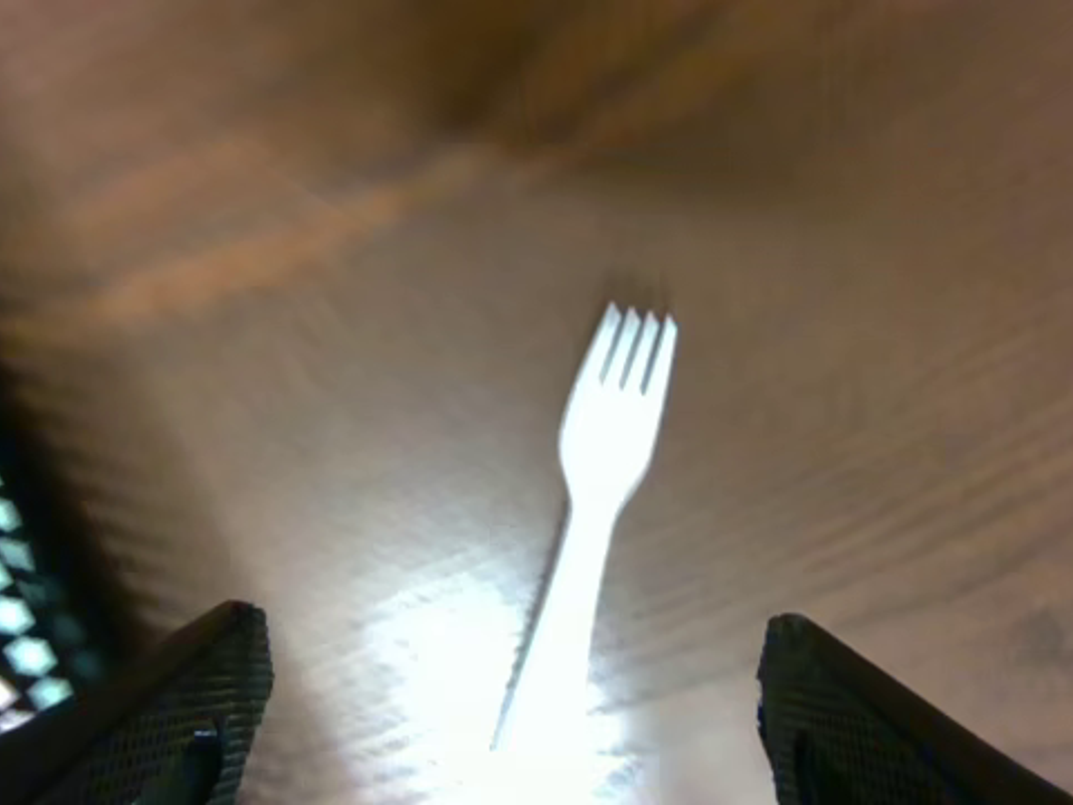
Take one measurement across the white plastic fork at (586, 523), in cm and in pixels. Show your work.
True size ≈ 14.2 cm
Edges: (531, 749), (638, 315)
Size in the image = sqrt((638 - 531)^2 + (749 - 315)^2) = 447 px
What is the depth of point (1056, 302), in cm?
20.6
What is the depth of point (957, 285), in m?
0.206
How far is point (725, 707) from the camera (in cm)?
22.9
